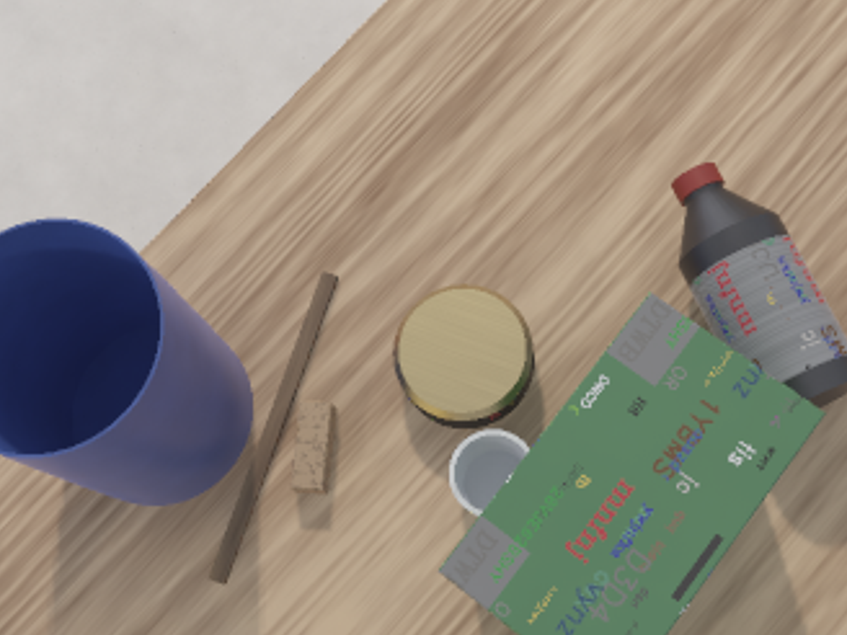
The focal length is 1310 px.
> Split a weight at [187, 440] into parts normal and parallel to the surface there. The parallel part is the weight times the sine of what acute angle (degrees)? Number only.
89
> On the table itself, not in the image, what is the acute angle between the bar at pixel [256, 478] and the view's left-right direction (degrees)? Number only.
71
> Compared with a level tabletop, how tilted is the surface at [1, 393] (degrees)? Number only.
90
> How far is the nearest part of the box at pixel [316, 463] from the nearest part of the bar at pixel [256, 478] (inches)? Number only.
0.4
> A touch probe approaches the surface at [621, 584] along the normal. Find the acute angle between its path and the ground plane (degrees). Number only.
90
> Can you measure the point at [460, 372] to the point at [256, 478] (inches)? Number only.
5.7
